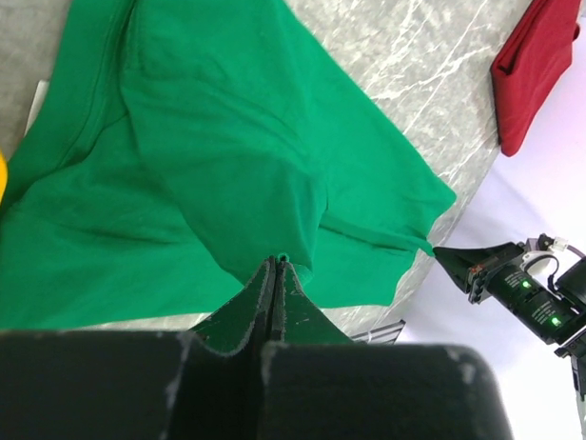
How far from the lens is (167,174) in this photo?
0.711ft

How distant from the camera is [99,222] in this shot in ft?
0.729

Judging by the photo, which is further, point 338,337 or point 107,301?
point 107,301

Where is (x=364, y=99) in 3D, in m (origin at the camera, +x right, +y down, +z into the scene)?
(0.066, -0.111, 0.343)

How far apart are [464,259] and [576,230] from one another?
0.859 feet

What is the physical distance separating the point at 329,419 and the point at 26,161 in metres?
0.211

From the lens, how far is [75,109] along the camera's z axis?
188mm

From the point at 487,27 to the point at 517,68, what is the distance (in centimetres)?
8.7

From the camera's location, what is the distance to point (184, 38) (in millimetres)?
199

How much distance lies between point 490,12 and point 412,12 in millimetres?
172

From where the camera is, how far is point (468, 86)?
0.497 m

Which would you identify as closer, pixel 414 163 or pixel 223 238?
pixel 223 238

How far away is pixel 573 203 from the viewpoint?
2.208 ft

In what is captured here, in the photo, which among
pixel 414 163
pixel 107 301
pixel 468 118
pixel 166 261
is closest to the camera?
pixel 107 301

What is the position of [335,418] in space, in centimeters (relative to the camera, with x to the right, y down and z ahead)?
(0.3, 1.6, 2.9)

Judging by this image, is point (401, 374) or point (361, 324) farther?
point (361, 324)

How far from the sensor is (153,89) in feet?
0.667

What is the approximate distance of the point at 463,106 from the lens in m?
0.519

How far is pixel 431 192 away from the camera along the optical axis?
0.524m

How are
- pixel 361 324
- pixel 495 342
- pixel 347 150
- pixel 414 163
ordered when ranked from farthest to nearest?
pixel 495 342 → pixel 361 324 → pixel 414 163 → pixel 347 150

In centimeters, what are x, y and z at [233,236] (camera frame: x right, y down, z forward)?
(-3.3, 0.9, 20.5)

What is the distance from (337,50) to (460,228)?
0.598 m

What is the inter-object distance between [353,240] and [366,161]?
0.119m
